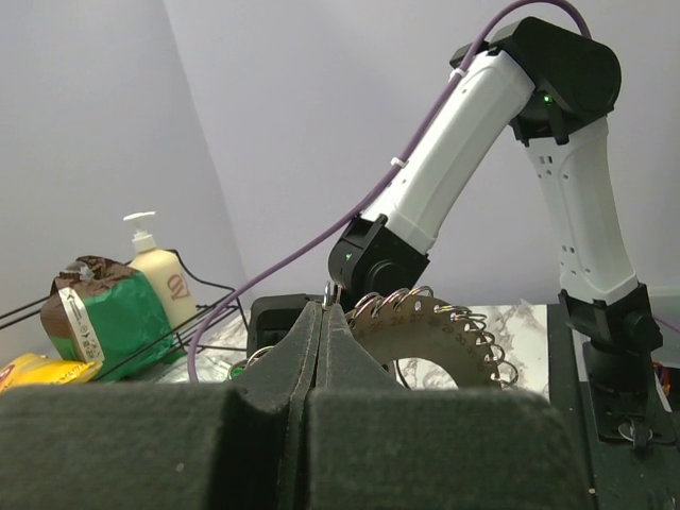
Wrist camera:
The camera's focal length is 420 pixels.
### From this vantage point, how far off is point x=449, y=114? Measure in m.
around 0.348 m

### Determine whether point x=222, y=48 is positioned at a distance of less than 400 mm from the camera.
nope

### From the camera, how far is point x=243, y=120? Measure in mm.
around 942 mm

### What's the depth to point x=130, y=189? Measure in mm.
around 796 mm

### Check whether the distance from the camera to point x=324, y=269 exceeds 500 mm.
yep

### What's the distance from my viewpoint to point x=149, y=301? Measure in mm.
around 579 mm

